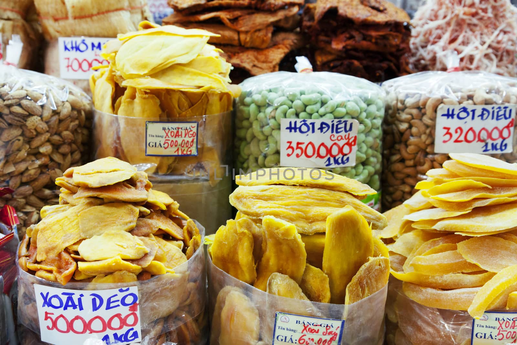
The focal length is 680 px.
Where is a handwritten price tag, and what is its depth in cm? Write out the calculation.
Pixel: (318, 142)
Opposite edges: (280, 143), (356, 142)
Apparent span = √((356 - 280)² + (143 - 142)²) = 76 px
Actual span ≈ 14.1 cm
Distance = focal length · actual span / apparent span = 680 · 14.1 / 76 = 126.2 cm
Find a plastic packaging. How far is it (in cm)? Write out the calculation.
Pixel: (308, 106)
Opposite edges: (237, 113), (381, 121)
Apparent span = √((381 - 237)² + (121 - 113)²) = 144 px
Actual span ≈ 27.4 cm
Distance = focal length · actual span / apparent span = 680 · 27.4 / 144 = 129.4 cm
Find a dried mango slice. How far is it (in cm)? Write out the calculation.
Pixel: (299, 205)
Opposite edges: (229, 198), (385, 218)
Apparent span = √((385 - 229)² + (218 - 198)²) = 157 px
Actual span ≈ 23.1 cm
Distance = focal length · actual span / apparent span = 680 · 23.1 / 157 = 100.1 cm
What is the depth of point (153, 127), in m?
1.193
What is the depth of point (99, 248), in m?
0.945
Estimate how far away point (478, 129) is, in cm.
131.2
